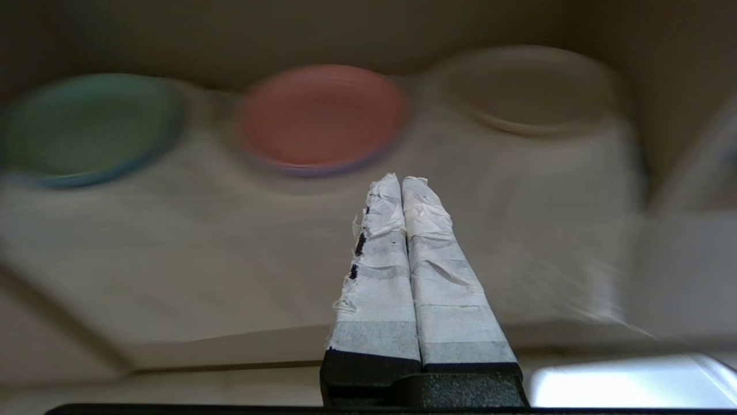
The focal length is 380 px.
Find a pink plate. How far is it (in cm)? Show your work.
Position in the image: (323, 113)
Edge pixels: (239, 117), (405, 117)
Apparent size = 405 - 239 = 166 px
Physical size ~ 19.5 cm
Depth = focal length * physical size / apparent size = 380 * 19.5 / 166 = 44.6 cm
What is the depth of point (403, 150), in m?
0.42
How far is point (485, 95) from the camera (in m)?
0.50
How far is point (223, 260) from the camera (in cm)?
41.6
